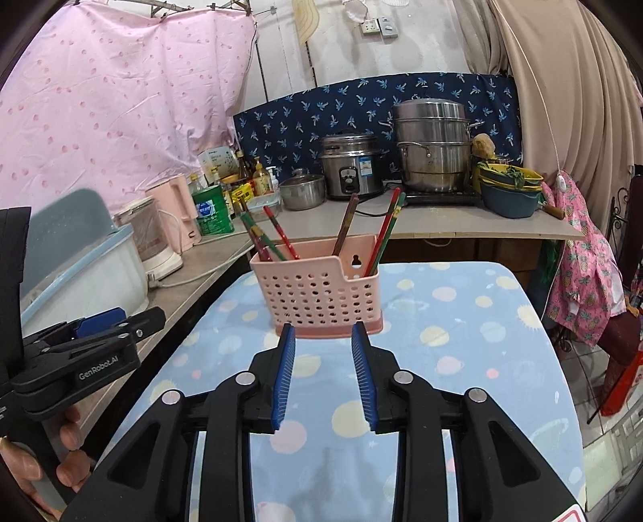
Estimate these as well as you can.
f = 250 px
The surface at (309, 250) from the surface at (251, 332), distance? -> 19.2 cm
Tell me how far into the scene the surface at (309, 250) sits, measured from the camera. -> 39.4 cm
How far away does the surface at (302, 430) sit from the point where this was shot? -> 26.1 cm
